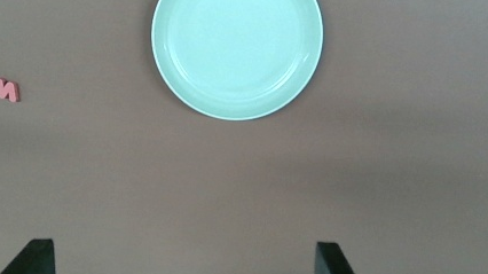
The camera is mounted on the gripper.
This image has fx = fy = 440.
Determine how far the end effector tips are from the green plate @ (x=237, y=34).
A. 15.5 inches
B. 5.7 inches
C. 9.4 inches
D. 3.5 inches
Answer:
A.
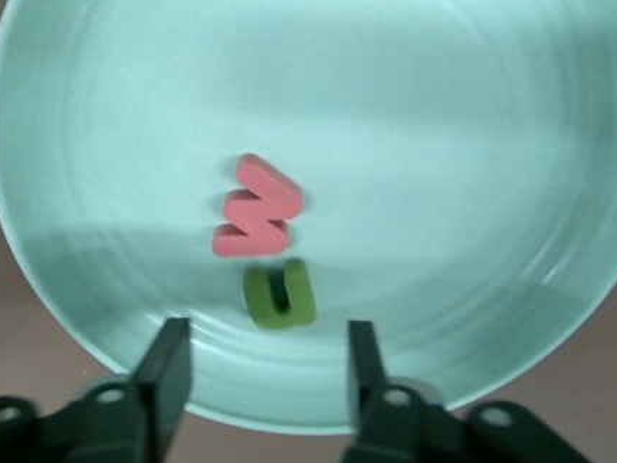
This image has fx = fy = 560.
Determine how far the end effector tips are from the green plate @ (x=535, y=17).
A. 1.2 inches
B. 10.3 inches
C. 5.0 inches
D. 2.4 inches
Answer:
C.
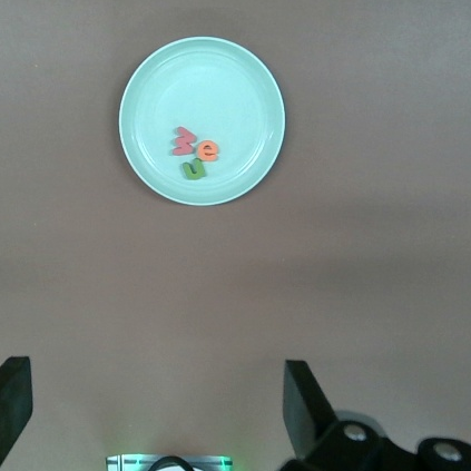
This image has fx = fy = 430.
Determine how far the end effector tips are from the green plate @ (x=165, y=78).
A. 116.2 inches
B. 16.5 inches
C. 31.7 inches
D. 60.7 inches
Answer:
B.
